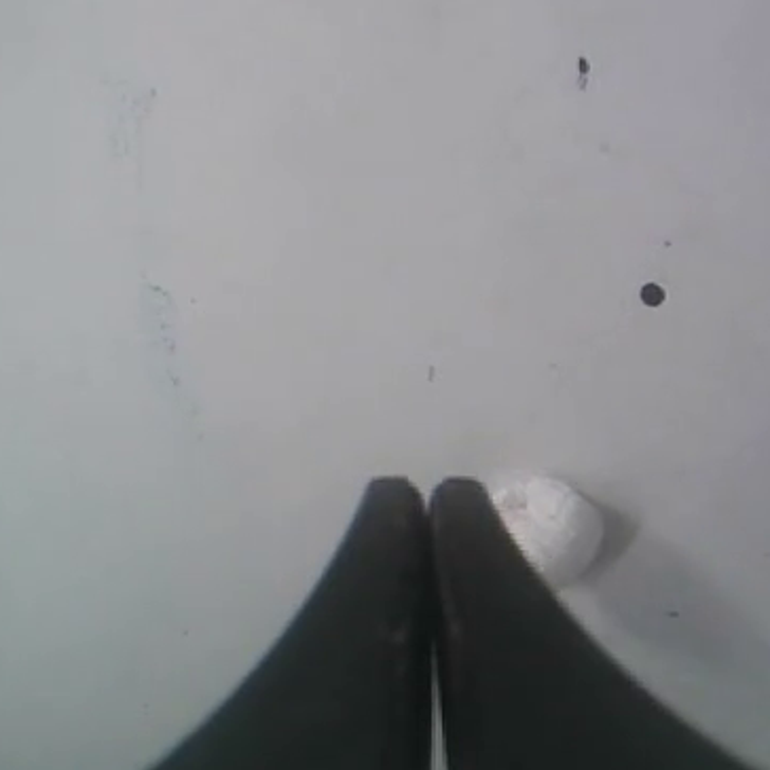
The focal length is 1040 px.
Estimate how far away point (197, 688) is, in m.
0.23
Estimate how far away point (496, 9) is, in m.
0.18
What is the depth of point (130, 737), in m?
0.24
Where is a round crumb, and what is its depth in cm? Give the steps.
Location: (555, 527)
Opposite edges: (514, 474), (591, 567)
Span in pixels = √((591 - 514)² + (567 - 474)²) = 121 px
Physical span ≈ 2.2 cm
Distance from the camera = focal length × physical span / span in pixels = 1040 × 2.2 / 121 = 18.9 cm
